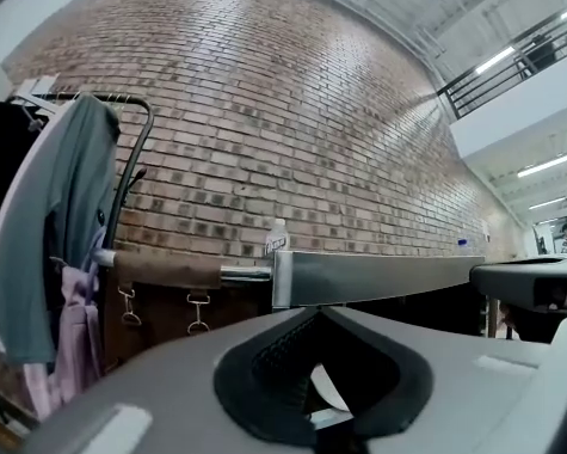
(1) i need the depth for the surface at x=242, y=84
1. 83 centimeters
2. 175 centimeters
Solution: 1. 83 centimeters
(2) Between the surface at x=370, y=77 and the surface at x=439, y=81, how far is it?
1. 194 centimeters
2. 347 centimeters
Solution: 2. 347 centimeters
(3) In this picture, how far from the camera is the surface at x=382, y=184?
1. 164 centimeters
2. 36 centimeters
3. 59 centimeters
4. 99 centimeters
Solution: 4. 99 centimeters
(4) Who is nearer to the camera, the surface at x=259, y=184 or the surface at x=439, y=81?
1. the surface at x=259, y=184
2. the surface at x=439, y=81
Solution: 1. the surface at x=259, y=184
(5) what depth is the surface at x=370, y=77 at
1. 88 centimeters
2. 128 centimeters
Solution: 2. 128 centimeters
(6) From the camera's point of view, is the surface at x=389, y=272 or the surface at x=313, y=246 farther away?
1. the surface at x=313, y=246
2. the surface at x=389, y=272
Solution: 1. the surface at x=313, y=246
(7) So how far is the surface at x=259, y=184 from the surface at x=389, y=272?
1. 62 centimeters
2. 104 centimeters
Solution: 1. 62 centimeters
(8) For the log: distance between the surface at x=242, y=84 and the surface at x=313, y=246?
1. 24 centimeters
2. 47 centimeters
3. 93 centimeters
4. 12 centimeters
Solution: 3. 93 centimeters
